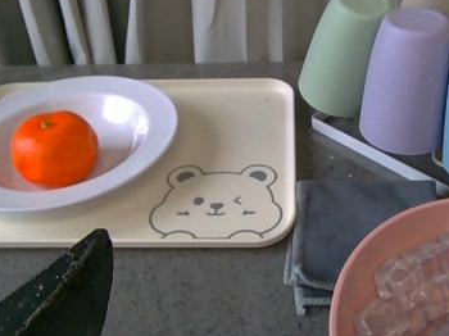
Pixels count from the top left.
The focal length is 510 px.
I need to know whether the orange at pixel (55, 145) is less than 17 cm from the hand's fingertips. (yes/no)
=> no
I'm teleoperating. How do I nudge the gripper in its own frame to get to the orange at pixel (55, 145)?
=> 20.5 cm to the left, 16.1 cm down, 29.9 cm forward
